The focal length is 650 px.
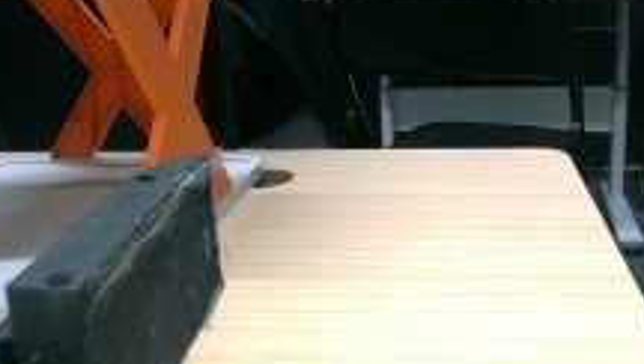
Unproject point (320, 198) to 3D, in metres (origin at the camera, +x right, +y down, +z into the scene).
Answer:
(0.001, 0.011, 0.473)

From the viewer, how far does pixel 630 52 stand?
1.931m

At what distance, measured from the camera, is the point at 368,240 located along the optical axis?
0.395 meters

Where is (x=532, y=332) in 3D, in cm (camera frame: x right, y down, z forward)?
(9.4, 6.7, 28.2)

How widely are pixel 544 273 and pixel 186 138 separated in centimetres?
21.7

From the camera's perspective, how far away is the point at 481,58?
1.072m

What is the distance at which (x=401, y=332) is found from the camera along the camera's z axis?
29.3cm

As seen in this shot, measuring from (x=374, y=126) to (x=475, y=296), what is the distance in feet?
6.219

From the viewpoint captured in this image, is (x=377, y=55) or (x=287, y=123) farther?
(x=287, y=123)

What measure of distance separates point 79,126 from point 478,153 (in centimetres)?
34.1

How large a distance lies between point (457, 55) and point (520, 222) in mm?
741

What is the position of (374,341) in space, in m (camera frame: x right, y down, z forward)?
(0.024, 0.070, 0.288)

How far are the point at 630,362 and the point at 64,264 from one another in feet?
0.807

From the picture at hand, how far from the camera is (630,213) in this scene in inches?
75.20

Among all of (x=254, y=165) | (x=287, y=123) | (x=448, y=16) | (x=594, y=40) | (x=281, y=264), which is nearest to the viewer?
(x=281, y=264)

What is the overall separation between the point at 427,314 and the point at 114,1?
0.210 meters

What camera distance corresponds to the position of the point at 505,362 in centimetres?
26.4

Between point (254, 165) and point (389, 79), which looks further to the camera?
point (389, 79)

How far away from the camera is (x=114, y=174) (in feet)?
1.759

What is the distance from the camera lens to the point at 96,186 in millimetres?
510

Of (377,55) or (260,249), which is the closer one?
(260,249)

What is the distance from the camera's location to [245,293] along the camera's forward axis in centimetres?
34.3

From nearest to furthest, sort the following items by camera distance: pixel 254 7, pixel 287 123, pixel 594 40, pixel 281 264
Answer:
pixel 281 264 → pixel 594 40 → pixel 254 7 → pixel 287 123
